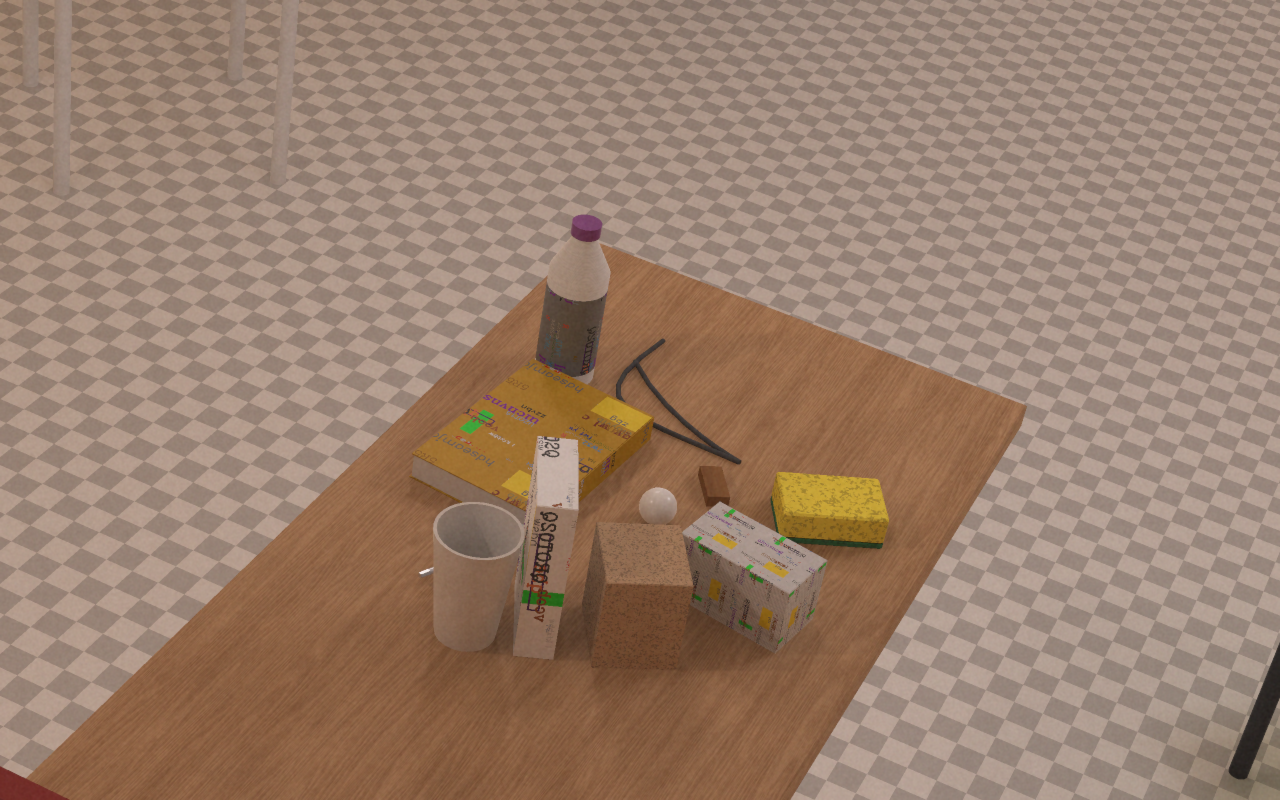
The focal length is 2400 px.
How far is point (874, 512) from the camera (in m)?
2.29
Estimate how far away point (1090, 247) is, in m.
4.53
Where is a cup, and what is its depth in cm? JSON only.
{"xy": [472, 572], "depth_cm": 203.3}
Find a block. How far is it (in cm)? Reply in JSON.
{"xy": [713, 485], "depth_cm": 232.7}
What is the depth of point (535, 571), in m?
2.05
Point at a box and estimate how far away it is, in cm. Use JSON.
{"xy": [752, 576], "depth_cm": 213.3}
